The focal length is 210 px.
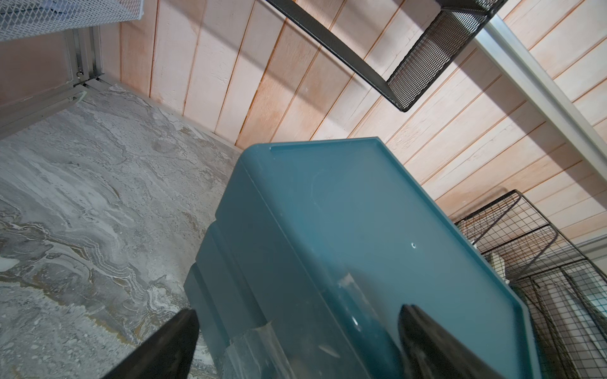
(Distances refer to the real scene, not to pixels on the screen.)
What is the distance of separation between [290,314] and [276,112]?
385 mm

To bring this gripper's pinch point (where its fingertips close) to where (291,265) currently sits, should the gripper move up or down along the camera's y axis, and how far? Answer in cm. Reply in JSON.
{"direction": "up", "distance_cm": 1.9}

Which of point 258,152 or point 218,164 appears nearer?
point 258,152

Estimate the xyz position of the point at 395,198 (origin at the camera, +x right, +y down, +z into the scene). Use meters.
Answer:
(0.082, 0.004, 0.179)

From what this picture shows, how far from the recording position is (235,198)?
12.7 cm

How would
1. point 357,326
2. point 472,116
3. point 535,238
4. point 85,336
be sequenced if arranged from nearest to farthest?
point 357,326
point 85,336
point 472,116
point 535,238

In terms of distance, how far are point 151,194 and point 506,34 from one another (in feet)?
1.729

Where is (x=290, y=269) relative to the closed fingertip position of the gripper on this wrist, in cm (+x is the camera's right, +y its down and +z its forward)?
(-0.4, -1.6, 0.7)

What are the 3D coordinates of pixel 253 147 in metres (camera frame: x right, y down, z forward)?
(-0.025, -0.024, 0.120)

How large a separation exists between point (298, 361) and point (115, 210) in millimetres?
287

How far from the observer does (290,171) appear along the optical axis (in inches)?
4.86

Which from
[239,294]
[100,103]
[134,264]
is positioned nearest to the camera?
[239,294]

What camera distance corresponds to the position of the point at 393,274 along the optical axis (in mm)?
118

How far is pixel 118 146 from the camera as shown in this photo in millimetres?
320

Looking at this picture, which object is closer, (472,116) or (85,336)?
(85,336)

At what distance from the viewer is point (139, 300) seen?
0.758 ft

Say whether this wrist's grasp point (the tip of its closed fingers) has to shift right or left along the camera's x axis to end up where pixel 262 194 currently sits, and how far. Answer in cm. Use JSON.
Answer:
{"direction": "left", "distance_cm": 1.8}

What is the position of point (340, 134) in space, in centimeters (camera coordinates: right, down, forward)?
(8.9, -11.7, 44.6)

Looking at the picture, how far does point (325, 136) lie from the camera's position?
452 mm

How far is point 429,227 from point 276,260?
144 millimetres

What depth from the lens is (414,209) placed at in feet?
0.612

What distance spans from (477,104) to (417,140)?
0.355 feet

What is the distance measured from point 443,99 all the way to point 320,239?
423 mm

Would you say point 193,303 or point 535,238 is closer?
point 193,303

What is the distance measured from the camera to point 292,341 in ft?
0.369

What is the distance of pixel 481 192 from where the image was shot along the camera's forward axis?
19.83 inches

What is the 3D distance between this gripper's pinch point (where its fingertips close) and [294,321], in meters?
0.016
